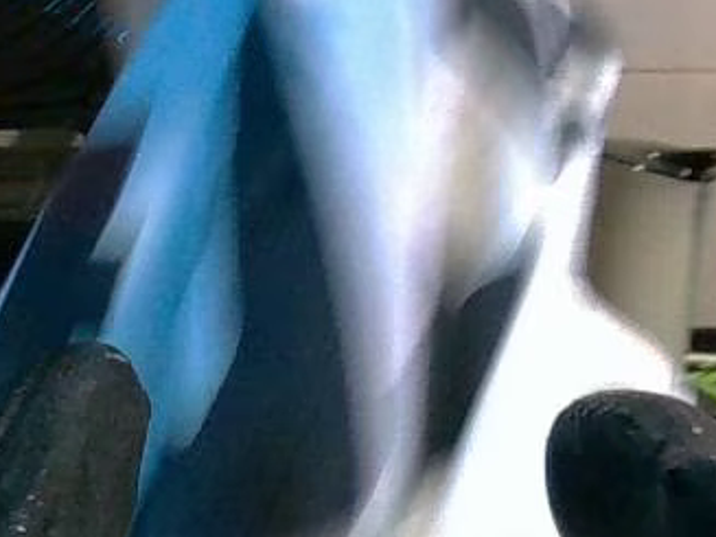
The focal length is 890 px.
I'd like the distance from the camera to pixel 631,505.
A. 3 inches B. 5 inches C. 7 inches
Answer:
A
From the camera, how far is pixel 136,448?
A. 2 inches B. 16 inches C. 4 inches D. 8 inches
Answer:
C
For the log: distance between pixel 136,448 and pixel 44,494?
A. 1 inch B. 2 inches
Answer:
A
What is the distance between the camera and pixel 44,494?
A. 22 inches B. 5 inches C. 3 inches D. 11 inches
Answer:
C
